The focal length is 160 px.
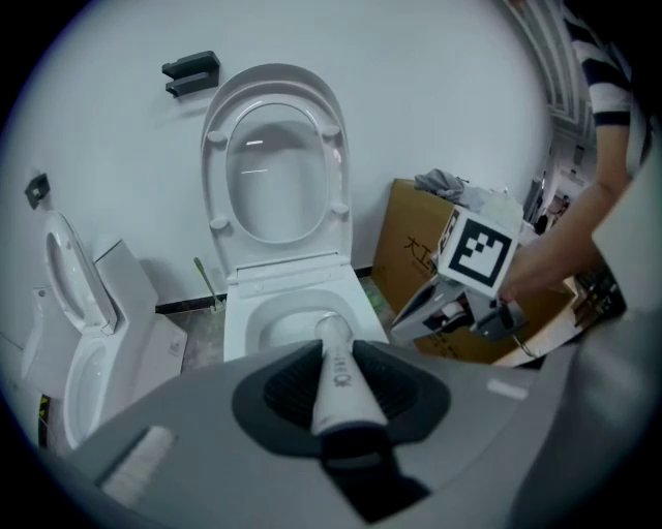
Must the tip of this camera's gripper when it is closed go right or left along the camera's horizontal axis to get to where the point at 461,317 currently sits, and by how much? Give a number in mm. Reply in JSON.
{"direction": "right", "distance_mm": 146}

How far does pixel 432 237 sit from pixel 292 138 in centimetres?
57.2

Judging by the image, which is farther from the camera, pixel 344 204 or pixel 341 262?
pixel 341 262

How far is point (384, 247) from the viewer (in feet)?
2.830

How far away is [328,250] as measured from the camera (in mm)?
470

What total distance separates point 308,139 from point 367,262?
2.613 ft

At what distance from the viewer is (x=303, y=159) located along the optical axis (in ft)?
1.186

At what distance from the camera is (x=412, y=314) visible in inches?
7.64

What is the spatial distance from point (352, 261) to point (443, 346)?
2.161 feet

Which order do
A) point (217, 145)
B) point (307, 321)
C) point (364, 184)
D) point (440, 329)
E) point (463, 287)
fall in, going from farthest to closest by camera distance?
point (364, 184)
point (307, 321)
point (217, 145)
point (440, 329)
point (463, 287)

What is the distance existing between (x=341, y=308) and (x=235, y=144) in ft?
1.690

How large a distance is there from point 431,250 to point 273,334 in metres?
0.644

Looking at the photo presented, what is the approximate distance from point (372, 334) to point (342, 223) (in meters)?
0.301

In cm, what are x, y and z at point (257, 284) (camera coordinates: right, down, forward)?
(-20.9, 5.7, 40.0)

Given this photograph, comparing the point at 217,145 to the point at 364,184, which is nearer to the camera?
the point at 217,145

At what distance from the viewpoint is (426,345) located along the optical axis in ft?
2.050

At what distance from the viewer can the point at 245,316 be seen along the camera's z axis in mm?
341

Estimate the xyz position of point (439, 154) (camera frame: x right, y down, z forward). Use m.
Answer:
(0.579, -0.601, 0.651)

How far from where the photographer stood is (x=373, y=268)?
101.2 cm

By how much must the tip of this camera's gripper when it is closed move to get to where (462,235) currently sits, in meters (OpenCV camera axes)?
(0.111, -0.080, 0.008)

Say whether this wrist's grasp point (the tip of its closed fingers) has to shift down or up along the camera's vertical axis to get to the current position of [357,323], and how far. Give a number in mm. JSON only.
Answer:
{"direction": "down", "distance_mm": 92}

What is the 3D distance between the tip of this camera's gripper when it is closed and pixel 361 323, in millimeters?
260

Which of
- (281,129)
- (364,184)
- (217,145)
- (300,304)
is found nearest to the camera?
(217,145)

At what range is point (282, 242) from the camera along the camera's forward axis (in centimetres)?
38.2

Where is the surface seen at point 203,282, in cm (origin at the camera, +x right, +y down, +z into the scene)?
(-69.7, 10.1, 69.1)

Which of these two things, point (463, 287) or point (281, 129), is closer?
point (463, 287)

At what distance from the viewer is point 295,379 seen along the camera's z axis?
74 mm
